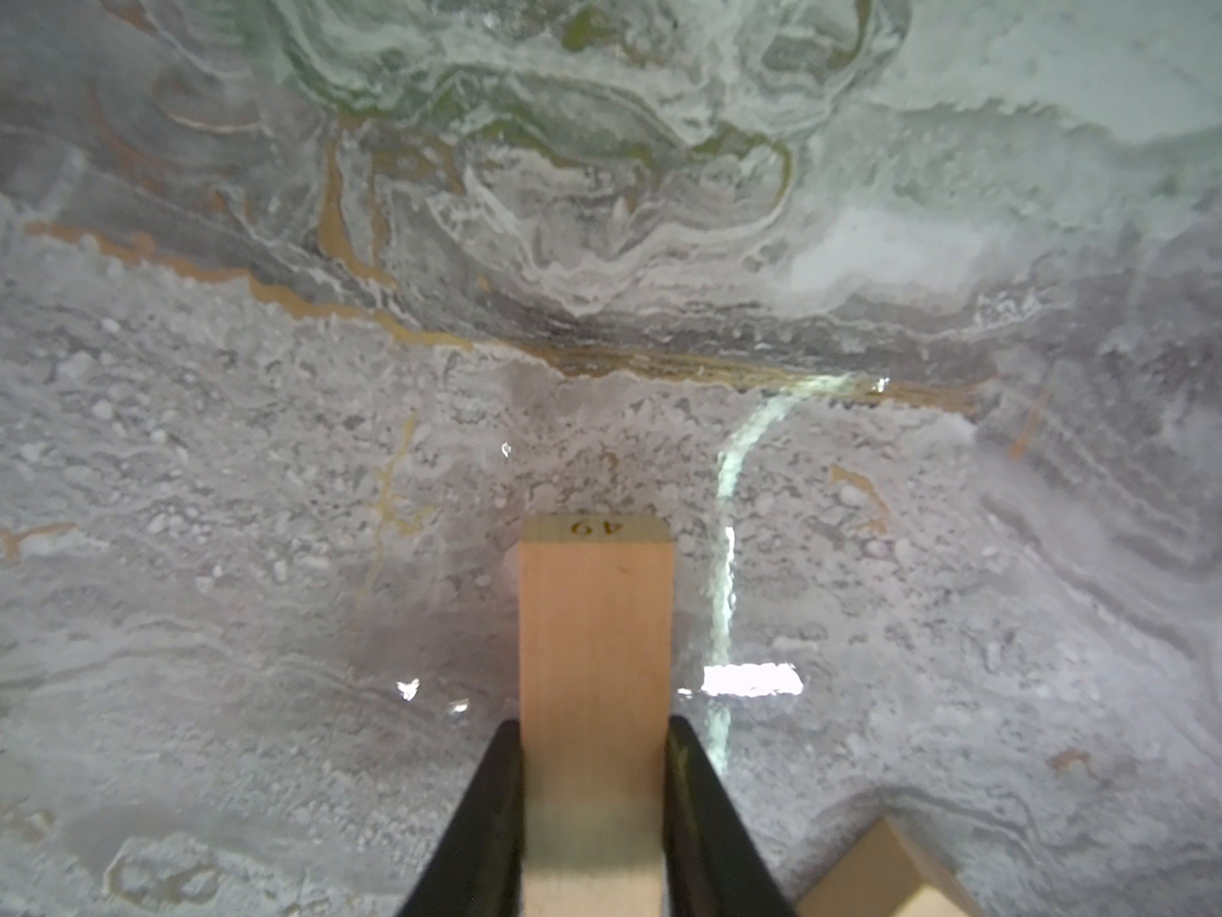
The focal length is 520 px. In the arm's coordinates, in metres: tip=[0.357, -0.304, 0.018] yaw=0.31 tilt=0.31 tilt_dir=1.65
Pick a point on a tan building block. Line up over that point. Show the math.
Tan building block: at (593, 627)
Going straight down, the gripper lands at: (594, 741)
Error right in the image ~ -0.001 m
Error up in the image ~ 0.027 m
Image right, in the arm's axes = (cos(yaw), sin(yaw)) = (cos(0.31), sin(0.31)) = (0.952, 0.305)
Image up, in the arm's axes = (-sin(yaw), cos(yaw)) = (-0.305, 0.952)
Move = error right * image right + error up * image up = -0.001 * (0.952, 0.305) + 0.027 * (-0.305, 0.952) = (-0.009, 0.025) m
Goal = tip + move = (0.357, -0.304) + (-0.009, 0.025) = (0.348, -0.279) m
Distance to move = sqrt((-0.009)**2 + 0.025**2) = 0.027 m
Already lined up (within 0.02 m)? 0.027 >= 0.02, so no
